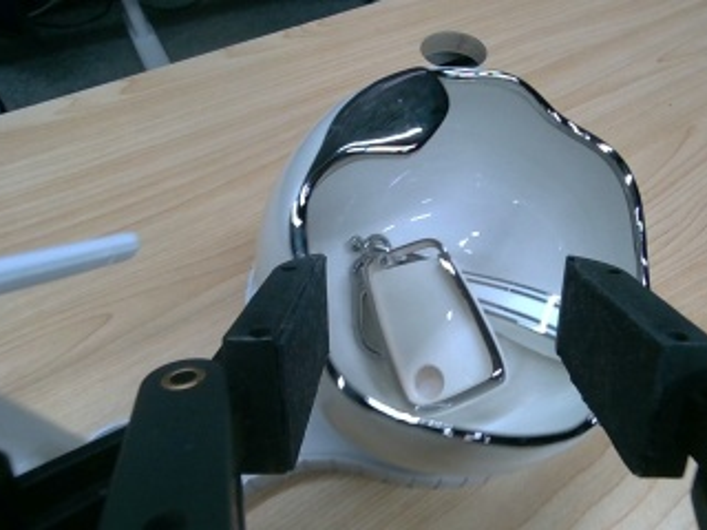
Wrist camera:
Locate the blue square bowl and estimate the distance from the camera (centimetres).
I don't see the blue square bowl anywhere in the frame.

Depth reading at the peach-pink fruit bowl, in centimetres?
I can't spot any peach-pink fruit bowl.

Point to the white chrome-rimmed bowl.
(595, 166)

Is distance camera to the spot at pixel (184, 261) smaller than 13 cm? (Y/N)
N.

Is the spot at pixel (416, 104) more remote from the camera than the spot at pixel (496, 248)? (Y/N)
N.

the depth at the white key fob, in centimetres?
Around 17.5 cm.

